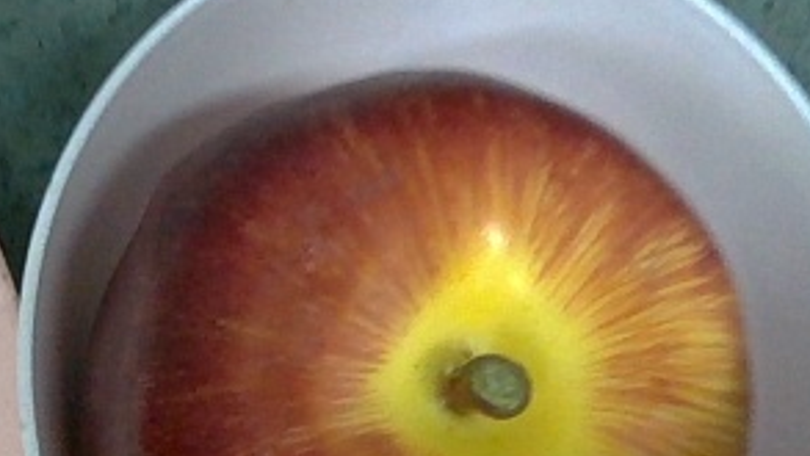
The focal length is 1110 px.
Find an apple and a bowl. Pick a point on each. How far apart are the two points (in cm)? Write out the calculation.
Apple: pixel (413, 446), depth ≈ 10.5 cm
Bowl: pixel (534, 4), depth ≈ 14.6 cm
Gap in the image plane ≈ 5.4 cm
Depth gap = 14.6 - 10.5 = 4.1 cm
Straight-line distance = √(gap in the image plane² + depth gap²) = √(5.4² + 4.1²) = 6.8 cm
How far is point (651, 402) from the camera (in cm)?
11.2
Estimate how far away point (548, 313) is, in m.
0.112
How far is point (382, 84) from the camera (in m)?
0.123
